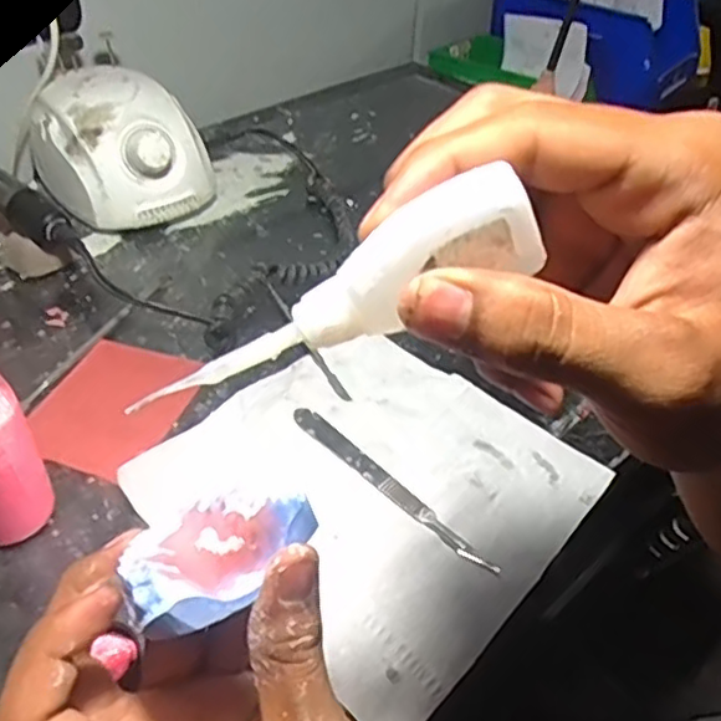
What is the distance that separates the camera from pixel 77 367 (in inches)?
17.06

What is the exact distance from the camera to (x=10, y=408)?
0.32 metres

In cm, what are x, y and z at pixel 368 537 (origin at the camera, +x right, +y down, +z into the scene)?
(0.4, 8.5, 35.7)

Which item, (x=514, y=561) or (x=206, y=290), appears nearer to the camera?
(x=514, y=561)

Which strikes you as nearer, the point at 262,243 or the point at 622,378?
the point at 622,378

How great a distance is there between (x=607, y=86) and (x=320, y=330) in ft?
2.38

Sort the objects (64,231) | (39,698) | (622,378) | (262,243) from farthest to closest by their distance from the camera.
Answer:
(262,243) > (64,231) > (39,698) > (622,378)

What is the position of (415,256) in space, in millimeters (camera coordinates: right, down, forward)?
(13, -25, 178)

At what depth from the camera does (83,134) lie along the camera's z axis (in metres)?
0.52

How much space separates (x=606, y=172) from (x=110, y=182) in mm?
420

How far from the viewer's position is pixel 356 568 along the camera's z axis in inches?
13.46

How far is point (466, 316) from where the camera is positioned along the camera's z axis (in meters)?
0.18

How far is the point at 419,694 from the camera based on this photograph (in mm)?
311

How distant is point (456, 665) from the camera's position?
32.2cm

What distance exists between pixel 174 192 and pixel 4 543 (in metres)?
0.29

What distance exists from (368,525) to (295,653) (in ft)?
0.47

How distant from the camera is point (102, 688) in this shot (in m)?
0.25

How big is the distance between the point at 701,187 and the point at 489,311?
59mm

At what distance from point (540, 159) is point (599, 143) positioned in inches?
0.56

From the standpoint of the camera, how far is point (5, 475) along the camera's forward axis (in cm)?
31.9

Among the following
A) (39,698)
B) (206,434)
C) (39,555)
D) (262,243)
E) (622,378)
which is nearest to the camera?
(622,378)

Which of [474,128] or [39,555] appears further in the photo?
[39,555]

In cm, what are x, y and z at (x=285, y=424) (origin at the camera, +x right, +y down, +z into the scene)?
(-4.1, 3.5, 40.5)
